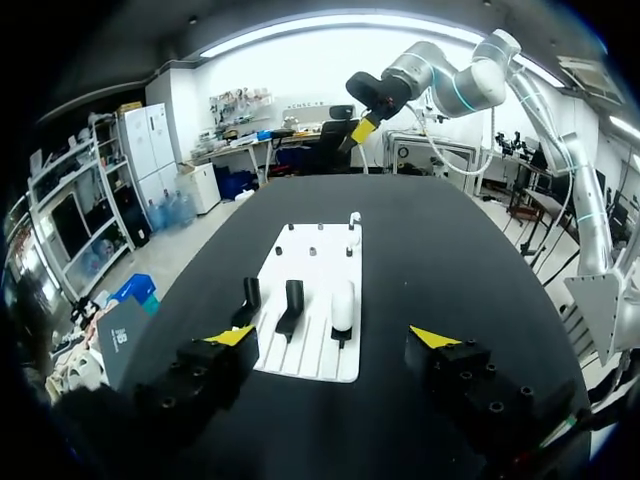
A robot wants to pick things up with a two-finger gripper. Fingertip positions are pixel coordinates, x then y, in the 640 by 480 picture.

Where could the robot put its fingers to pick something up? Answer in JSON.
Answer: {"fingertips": [[322, 313], [363, 316]]}

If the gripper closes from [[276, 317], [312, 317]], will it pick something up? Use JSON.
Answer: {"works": true}

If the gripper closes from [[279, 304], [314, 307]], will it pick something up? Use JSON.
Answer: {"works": true}

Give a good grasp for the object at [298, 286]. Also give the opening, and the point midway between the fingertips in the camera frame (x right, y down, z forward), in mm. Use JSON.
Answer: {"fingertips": [[277, 315], [311, 318]], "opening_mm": 42, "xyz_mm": [-48, 78, 241]}

